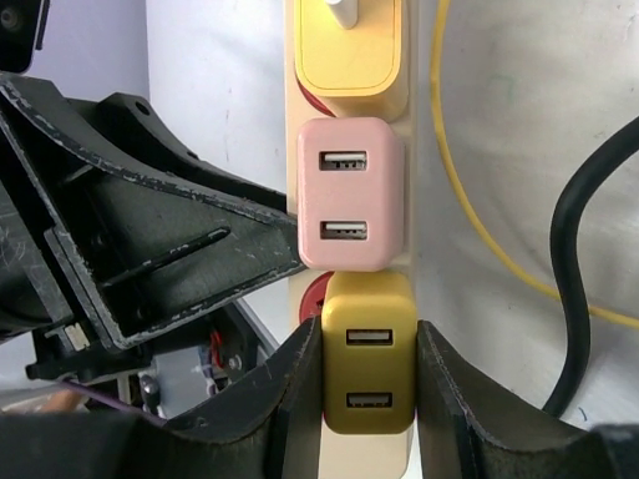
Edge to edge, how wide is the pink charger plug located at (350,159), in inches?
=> 1.1
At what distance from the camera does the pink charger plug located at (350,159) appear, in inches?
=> 5.0
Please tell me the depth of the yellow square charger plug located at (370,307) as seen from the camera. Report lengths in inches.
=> 5.0
